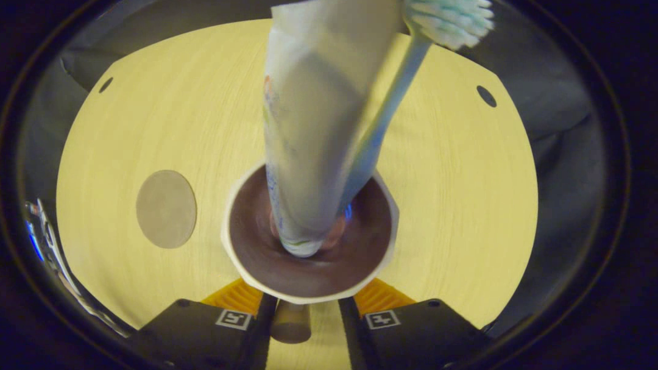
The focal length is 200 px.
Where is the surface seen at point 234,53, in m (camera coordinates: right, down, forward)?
(-0.121, -0.203, 0.182)

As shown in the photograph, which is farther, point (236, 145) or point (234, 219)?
point (236, 145)

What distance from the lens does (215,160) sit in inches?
6.35

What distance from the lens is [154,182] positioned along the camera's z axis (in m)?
0.148

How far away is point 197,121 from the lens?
164 mm

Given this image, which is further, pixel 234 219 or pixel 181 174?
pixel 181 174

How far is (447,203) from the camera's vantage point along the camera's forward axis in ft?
0.597

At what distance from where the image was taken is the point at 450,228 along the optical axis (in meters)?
0.178

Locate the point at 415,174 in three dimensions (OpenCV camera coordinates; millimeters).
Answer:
(87, -12, 182)

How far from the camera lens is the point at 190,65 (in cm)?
17.3

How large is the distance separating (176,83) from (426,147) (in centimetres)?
33.0

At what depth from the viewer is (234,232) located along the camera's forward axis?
0.240ft

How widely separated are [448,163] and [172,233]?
30.8 centimetres

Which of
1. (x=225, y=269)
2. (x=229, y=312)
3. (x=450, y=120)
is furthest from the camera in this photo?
(x=450, y=120)

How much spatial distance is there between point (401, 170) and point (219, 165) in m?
0.175

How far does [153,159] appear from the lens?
0.151 metres

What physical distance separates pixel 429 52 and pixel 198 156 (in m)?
0.388

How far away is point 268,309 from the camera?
0.078 meters

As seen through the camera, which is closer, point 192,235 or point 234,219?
point 234,219

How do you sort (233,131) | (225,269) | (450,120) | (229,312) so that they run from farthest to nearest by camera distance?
(450,120) → (233,131) → (225,269) → (229,312)

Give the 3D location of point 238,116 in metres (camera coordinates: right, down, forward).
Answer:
(-0.090, -0.078, 0.170)

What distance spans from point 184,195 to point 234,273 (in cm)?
9.9

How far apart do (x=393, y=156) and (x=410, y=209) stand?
0.060 metres
